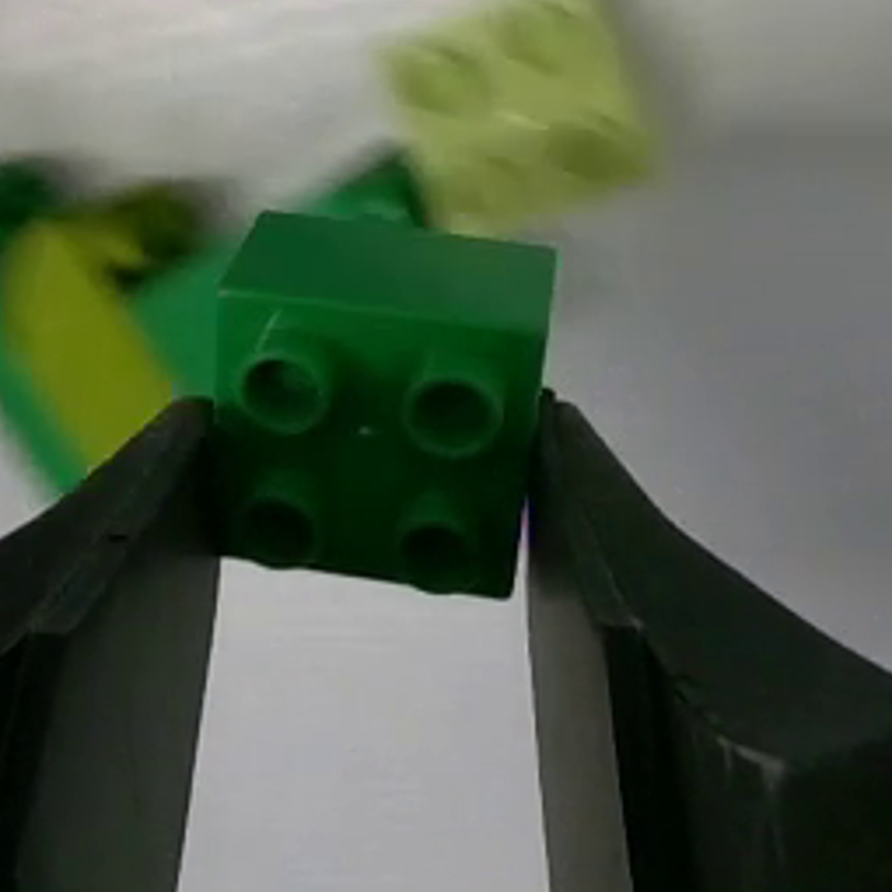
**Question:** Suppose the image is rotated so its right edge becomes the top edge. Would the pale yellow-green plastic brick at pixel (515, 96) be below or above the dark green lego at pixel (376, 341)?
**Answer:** above

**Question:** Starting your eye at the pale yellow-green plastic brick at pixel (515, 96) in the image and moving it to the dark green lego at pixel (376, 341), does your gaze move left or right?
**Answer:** left

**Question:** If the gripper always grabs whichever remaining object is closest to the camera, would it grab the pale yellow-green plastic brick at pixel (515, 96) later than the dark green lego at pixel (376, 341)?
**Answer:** yes

